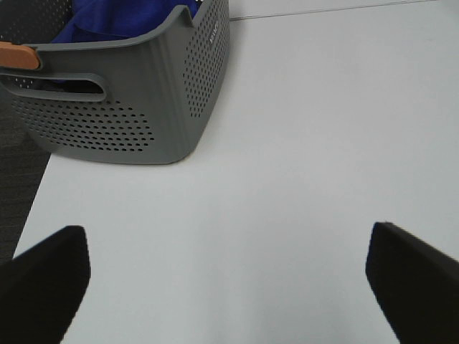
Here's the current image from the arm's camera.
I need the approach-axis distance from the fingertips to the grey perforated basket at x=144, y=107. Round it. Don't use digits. twenty-seven centimetres
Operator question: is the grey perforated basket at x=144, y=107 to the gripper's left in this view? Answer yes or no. yes
